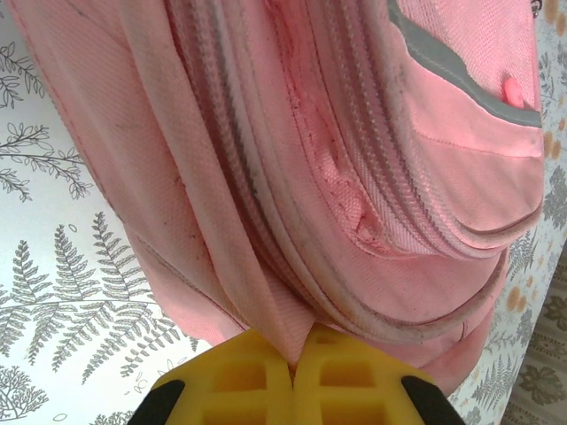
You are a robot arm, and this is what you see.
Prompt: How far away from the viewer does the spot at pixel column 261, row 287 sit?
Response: about 3.0 inches

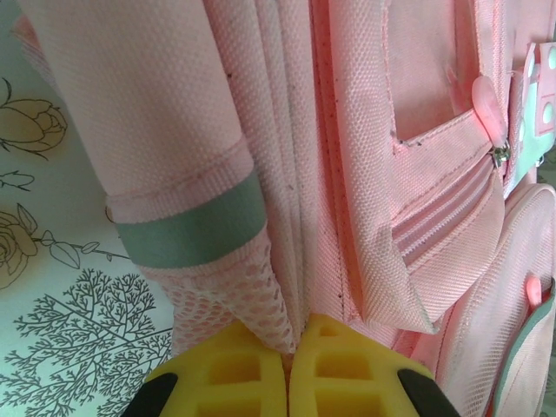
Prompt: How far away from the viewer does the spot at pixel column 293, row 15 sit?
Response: about 2.7 inches

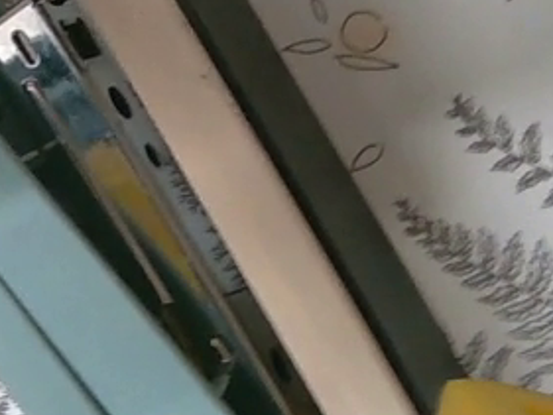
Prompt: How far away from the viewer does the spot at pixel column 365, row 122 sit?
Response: about 5.4 inches

